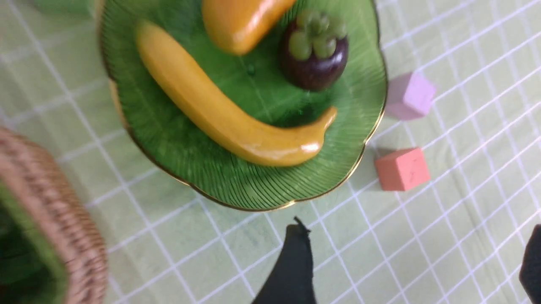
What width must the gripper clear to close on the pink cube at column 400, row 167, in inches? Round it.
My estimate is 2 in.

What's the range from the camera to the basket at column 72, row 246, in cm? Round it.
The basket at column 72, row 246 sits about 23 cm away.

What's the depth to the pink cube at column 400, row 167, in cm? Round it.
About 39 cm from the camera.

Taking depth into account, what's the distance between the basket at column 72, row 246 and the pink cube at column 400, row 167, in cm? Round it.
I get 30 cm.

